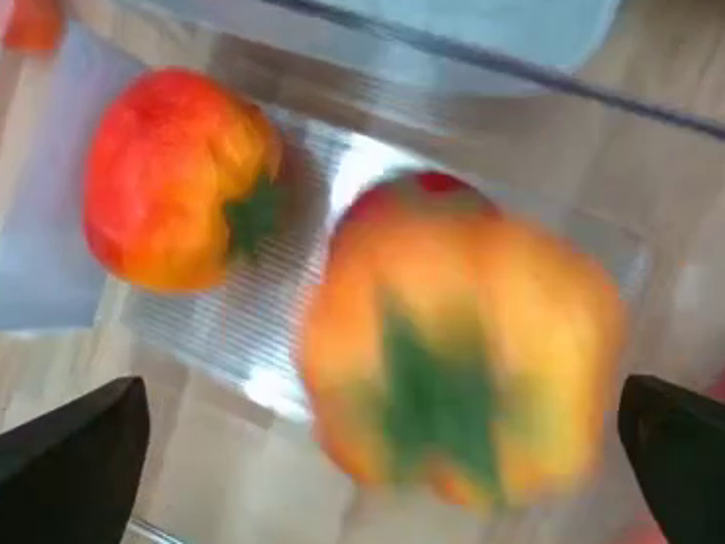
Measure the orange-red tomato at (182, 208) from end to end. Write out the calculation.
Real span ≈ 7.6 cm
Edges: (182, 69), (182, 291)
Span in the image = 291 − 69 = 222 px
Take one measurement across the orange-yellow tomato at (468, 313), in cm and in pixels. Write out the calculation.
Real span ≈ 6.7 cm
Edges: (424, 482), (495, 212)
Span in the image = √((495 − 424)² + (482 − 212)²) = 279 px
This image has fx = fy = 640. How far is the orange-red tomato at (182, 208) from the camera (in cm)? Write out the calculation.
Depth = focal length × real span ÷ span in the image = 640 × 7.6 ÷ 222 = 21.9 cm
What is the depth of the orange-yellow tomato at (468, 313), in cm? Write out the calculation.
Depth = focal length × real span ÷ span in the image = 640 × 6.7 ÷ 279 = 15.4 cm
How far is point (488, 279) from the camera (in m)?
0.141
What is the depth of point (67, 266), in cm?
26.3
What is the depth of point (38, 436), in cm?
8.1
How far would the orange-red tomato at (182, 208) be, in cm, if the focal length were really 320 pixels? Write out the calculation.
Depth = focal length × real span ÷ span in the image = 320 × 7.6 ÷ 222 = 11.0 cm
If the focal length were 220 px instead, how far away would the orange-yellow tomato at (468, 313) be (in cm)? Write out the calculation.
Depth = focal length × real span ÷ span in the image = 220 × 6.7 ÷ 279 = 5.3 cm
